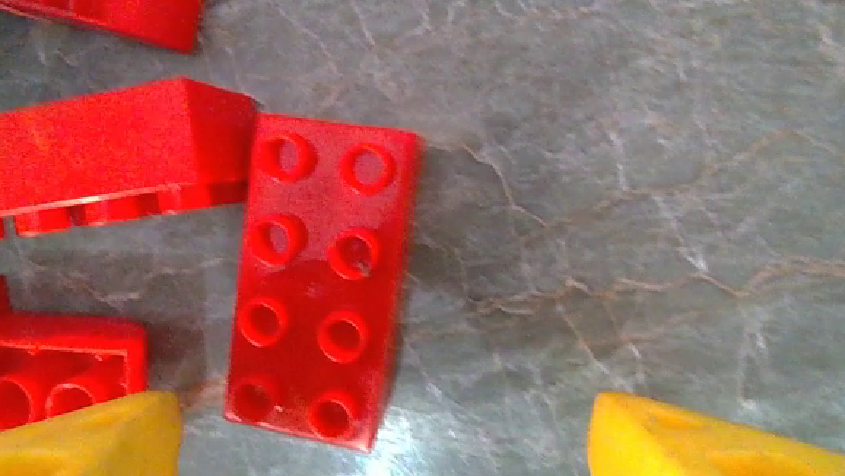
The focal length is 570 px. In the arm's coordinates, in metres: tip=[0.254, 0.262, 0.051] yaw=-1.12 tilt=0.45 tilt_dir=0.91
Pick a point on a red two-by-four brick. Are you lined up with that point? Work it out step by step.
Red two-by-four brick: pixel (323, 283)
Going straight down, the gripper lands at: (418, 353)
Gap right in the picture ~ -0.016 m
Gap up in the picture ~ 0.020 m
Picture right, in the arm's axes = (cos(yaw), sin(yaw)) = (cos(-1.12), sin(-1.12)) = (0.436, -0.900)
Picture up, in the arm's axes = (-sin(yaw), cos(yaw)) = (0.900, 0.436)
Move = gap right * picture right + gap up * picture up = -0.016 * (0.436, -0.900) + 0.020 * (0.900, 0.436) = (0.011, 0.023) m
Target = tip + move = (0.254, 0.262) + (0.011, 0.023) = (0.265, 0.285) m
Distance to move = sqrt(0.011**2 + 0.023**2) = 0.025 m
Lined up (within 0.02 m)? 0.025 >= 0.02, so no
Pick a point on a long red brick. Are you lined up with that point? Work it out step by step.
Long red brick: pixel (73, 159)
Going straight down, the gripper lands at: (418, 353)
Gap right in the picture ~ -0.060 m
Gap up in the picture ~ 0.044 m
Picture right, in the arm's axes = (cos(yaw), sin(yaw)) = (cos(-1.12), sin(-1.12)) = (0.436, -0.900)
Picture up, in the arm's axes = (-sin(yaw), cos(yaw)) = (0.900, 0.436)
Move = gap right * picture right + gap up * picture up = -0.060 * (0.436, -0.900) + 0.044 * (0.900, 0.436) = (0.013, 0.073) m
Target = tip + move = (0.254, 0.262) + (0.013, 0.073) = (0.267, 0.335) m
Distance to move = sqrt(0.013**2 + 0.073**2) = 0.074 m
Lined up (within 0.02 m)? 0.074 >= 0.02, so no
